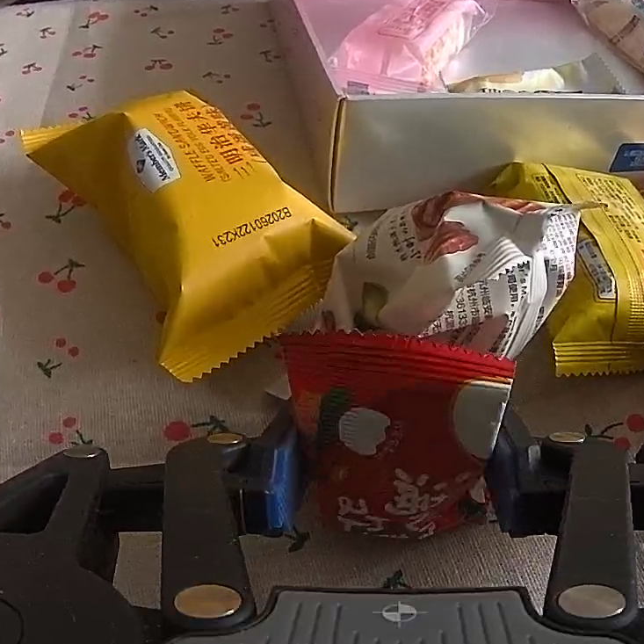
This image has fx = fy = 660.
1. Someone behind the camera is looking at the red candy wrapper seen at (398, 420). Which way should they turn their head to see the yellow pillow-shaped packet seen at (608, 329), right or left?
right
2. If a scanner read the photo column by column starting from the right, which would it reach first: the yellow pillow-shaped packet seen at (608, 329) or the red candy wrapper?
the yellow pillow-shaped packet
3. Would `dist(the red candy wrapper) < dist(the yellow pillow-shaped packet seen at (608, 329))` evaluate to true, with dist measured from the camera?
yes
4. Moving straight from the camera at a steady speed, which of the yellow pillow-shaped packet seen at (608, 329) or the red candy wrapper would be reached sooner?
the red candy wrapper
